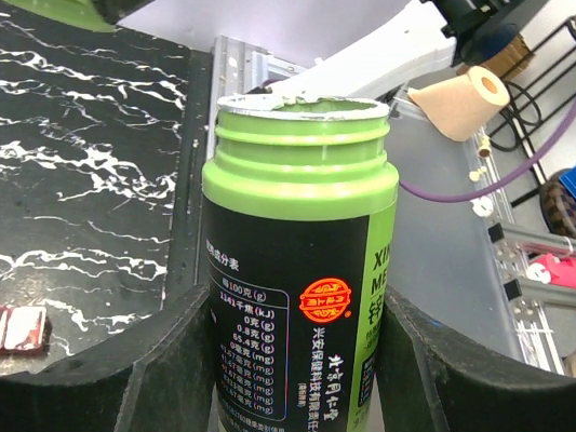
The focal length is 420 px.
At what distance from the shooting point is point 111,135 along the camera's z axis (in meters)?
0.538

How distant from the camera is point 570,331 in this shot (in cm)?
177.5

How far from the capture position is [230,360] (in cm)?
10.9

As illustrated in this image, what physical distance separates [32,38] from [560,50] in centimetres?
266.8

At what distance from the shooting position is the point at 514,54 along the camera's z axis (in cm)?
247.7

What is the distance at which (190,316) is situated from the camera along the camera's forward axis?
4.04 inches

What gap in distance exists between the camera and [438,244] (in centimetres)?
67.5

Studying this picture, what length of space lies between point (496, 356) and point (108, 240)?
0.458 metres

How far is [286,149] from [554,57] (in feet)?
9.469

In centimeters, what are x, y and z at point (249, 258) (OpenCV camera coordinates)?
(-0.9, 1.0, 9.4)

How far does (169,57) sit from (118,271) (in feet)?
1.150

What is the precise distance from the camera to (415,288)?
60.9cm

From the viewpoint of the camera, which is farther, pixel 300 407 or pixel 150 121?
pixel 150 121

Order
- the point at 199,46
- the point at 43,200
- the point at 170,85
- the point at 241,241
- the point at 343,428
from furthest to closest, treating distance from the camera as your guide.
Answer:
the point at 199,46 → the point at 170,85 → the point at 43,200 → the point at 343,428 → the point at 241,241

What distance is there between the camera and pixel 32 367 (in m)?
0.383

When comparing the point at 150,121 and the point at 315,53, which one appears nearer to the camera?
the point at 150,121

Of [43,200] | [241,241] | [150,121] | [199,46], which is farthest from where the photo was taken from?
[199,46]

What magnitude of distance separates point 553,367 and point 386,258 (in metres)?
0.711

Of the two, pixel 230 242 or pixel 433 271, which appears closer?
pixel 230 242

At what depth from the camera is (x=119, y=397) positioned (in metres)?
0.065

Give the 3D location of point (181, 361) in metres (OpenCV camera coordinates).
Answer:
(-0.024, 0.032, 0.092)

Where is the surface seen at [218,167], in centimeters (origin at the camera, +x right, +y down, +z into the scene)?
(-1.5, -1.1, 9.6)

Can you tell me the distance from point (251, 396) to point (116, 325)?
0.365m
